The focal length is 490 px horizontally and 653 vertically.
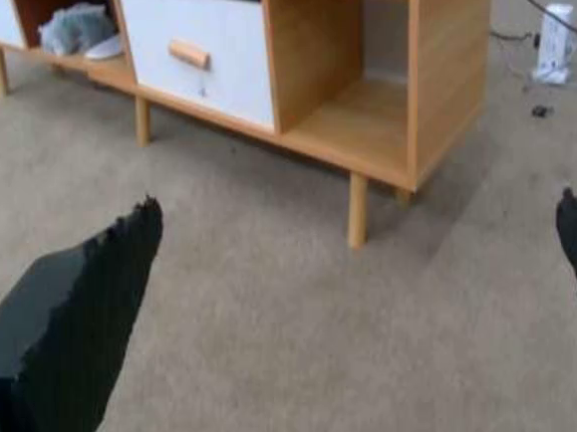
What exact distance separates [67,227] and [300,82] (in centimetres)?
57.7

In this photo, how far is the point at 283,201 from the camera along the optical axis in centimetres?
109.0

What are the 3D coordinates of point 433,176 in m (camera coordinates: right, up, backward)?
(0.336, 0.068, -1.094)

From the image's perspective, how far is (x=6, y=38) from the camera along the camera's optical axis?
1539 mm

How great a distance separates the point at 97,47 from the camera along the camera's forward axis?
1387mm

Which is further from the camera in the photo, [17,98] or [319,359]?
[17,98]

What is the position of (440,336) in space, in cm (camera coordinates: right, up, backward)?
(24.3, -14.4, -75.4)

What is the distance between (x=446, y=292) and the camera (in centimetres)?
82.4

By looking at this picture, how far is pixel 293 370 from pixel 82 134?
100.3cm

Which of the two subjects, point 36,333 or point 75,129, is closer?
point 36,333

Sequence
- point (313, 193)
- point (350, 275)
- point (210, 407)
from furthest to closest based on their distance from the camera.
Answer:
1. point (313, 193)
2. point (350, 275)
3. point (210, 407)

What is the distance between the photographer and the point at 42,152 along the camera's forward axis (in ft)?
4.60

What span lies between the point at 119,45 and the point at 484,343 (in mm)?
1113

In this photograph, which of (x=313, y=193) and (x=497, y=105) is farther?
(x=497, y=105)

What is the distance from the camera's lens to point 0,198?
48.83 inches

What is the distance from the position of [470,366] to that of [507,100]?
825 mm

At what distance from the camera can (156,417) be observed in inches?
28.28

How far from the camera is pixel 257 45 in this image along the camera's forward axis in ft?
2.98

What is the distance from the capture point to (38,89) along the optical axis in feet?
5.82

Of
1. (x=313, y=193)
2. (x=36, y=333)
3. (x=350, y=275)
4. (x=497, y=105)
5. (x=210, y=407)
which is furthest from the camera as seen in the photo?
(x=497, y=105)

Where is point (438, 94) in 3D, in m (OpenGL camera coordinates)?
(0.242, 0.146, -0.762)

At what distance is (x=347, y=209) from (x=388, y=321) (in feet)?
0.93

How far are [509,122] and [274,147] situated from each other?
61.7cm
